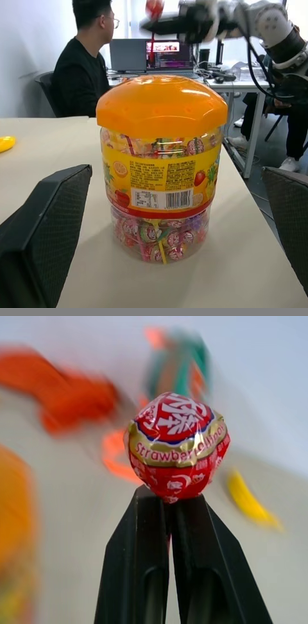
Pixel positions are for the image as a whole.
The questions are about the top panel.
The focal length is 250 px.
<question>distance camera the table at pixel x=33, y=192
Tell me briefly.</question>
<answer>It's roughly 7.1 cm from the lens.</answer>
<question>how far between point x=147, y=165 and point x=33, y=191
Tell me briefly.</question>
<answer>Somewhere around 16.8 cm.</answer>
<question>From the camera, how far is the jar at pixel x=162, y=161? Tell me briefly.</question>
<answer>23.2 cm from the camera.</answer>
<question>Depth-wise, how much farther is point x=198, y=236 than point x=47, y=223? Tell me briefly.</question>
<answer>About 22.2 cm.</answer>
